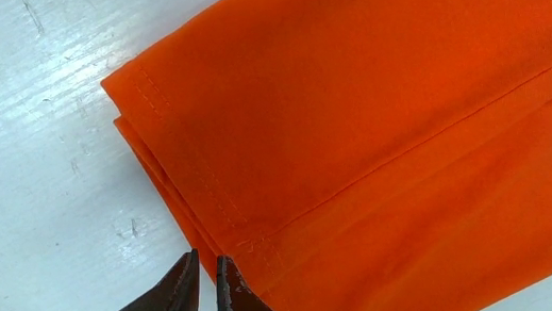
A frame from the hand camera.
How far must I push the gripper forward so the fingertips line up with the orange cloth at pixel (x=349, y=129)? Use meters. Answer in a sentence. The along-axis distance from the fingertips to the orange cloth at pixel (x=349, y=129) works out to 0.075 meters.
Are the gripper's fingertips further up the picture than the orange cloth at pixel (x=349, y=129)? No.
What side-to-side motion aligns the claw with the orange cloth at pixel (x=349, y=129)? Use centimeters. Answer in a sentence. Laterally, the orange cloth at pixel (x=349, y=129) lies away from the gripper tips by 6.4 centimeters right.
